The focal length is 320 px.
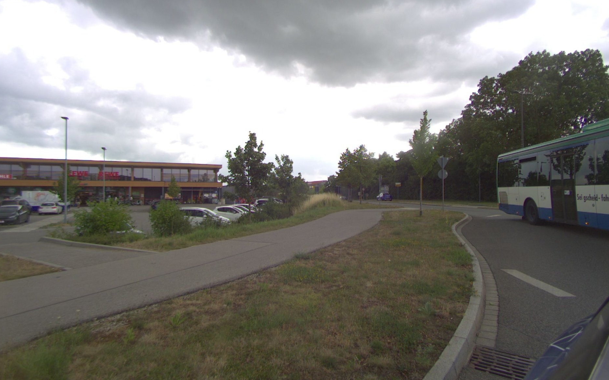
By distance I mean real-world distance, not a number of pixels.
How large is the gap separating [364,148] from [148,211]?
2620 centimetres

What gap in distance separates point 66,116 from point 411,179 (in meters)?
52.0

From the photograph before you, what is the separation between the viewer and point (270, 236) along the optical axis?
951 cm

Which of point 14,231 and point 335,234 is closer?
point 335,234

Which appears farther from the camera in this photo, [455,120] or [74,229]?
[455,120]

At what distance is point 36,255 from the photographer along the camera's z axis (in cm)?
779

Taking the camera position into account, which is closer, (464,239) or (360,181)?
(464,239)

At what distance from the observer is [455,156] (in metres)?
54.8

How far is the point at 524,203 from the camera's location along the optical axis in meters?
13.4

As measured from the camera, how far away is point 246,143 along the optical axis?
20169 millimetres

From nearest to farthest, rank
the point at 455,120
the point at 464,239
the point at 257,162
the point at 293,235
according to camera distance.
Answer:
the point at 464,239 → the point at 293,235 → the point at 257,162 → the point at 455,120

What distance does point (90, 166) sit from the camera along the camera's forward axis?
2426 inches

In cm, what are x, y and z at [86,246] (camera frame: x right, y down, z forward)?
(-613, 152, 906)

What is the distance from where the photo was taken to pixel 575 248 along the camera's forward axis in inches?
297

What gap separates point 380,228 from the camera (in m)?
11.2

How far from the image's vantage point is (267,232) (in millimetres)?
10618

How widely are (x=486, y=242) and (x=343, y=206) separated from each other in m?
17.5

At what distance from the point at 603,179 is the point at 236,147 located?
1619 centimetres

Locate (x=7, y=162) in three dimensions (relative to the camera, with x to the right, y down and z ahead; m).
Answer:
(-52.19, -4.69, 56.25)

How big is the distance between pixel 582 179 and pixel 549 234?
1.79 m

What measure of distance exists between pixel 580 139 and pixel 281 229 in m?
9.61

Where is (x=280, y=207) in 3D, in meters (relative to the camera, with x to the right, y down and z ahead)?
(-1.91, 1.39, 26.29)

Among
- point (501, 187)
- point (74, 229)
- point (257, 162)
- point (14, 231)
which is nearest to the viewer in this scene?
point (74, 229)
